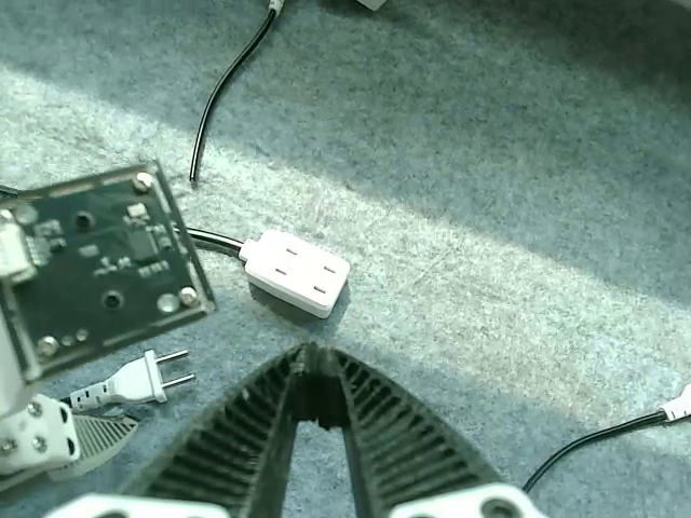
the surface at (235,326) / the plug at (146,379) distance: 2 inches
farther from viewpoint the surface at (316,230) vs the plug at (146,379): the surface at (316,230)
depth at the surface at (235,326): 10 inches
